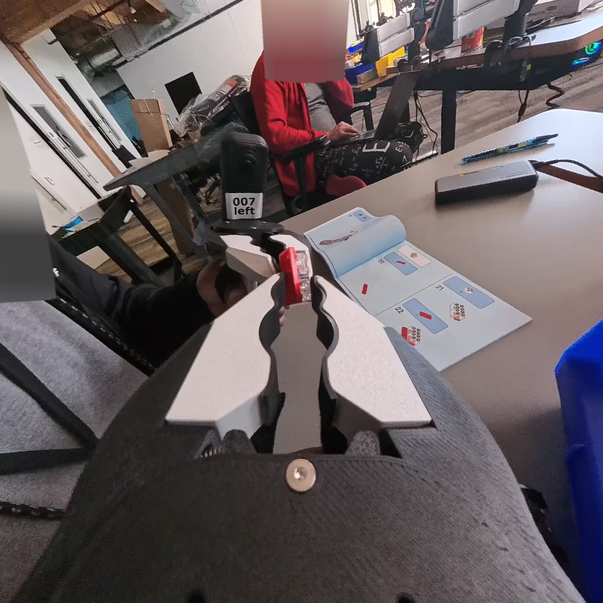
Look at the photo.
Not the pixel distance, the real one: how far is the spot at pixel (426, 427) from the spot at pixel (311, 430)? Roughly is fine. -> 21cm.
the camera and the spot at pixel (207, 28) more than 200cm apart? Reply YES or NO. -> YES.
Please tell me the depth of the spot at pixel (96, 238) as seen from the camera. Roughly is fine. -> 141cm.
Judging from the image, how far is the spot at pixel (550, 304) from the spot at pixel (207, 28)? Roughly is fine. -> 720cm.
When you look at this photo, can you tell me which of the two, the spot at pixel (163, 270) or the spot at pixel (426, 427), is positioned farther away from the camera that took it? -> The spot at pixel (163, 270).
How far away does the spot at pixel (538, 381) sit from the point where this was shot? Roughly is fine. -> 21cm.
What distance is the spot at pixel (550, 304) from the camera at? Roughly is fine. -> 25cm.
